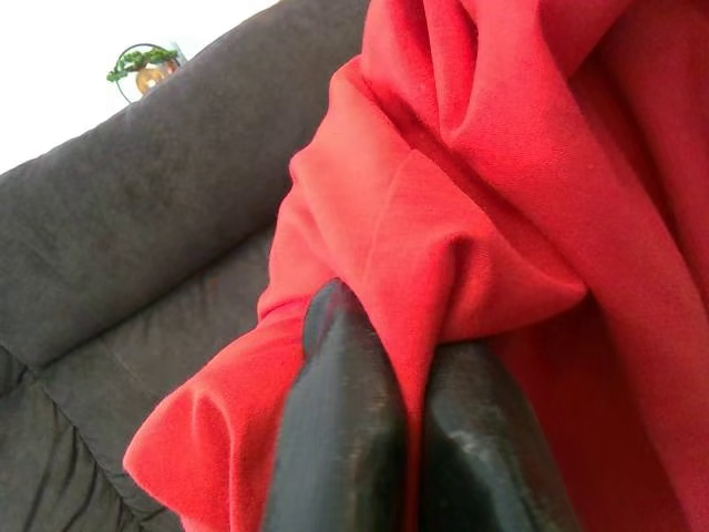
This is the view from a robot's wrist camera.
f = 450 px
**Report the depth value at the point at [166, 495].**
85 millimetres.

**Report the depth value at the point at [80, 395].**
504 millimetres.

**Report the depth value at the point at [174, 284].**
498 millimetres.

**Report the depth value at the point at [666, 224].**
80 millimetres.

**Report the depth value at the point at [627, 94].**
78 millimetres.

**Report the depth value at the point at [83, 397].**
504 millimetres.

